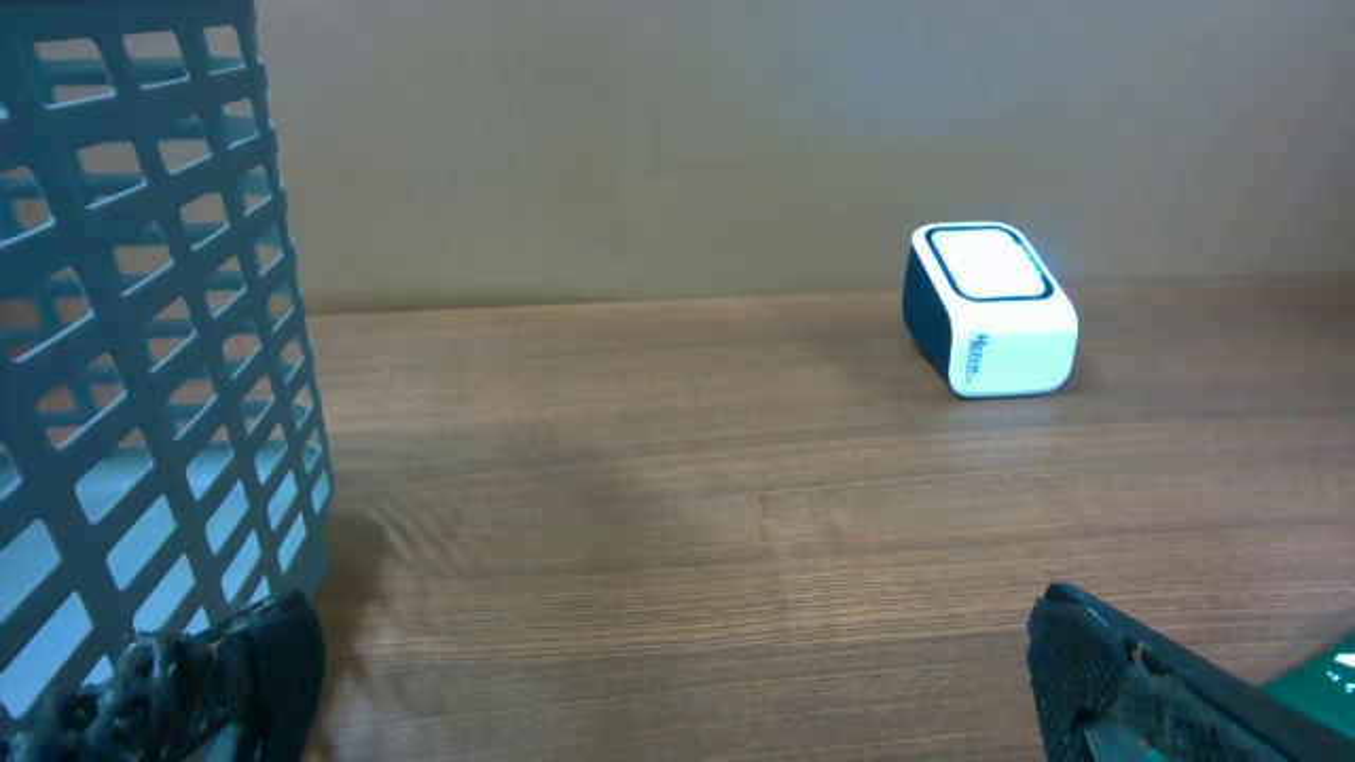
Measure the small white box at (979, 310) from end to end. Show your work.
True size ≈ 12.1 cm
Edges: (902, 310), (1074, 310)
Size in the image = 1074 - 902 = 172 px
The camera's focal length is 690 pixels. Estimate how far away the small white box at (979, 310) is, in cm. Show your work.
Depth = focal length * true size / size in the image = 690 * 12.1 / 172 = 48.5 cm
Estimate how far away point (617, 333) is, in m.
0.57
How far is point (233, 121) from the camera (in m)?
0.24
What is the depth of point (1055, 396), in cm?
47.5
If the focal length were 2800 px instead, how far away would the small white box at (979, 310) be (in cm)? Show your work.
Depth = focal length * true size / size in the image = 2800 * 12.1 / 172 = 197.0 cm
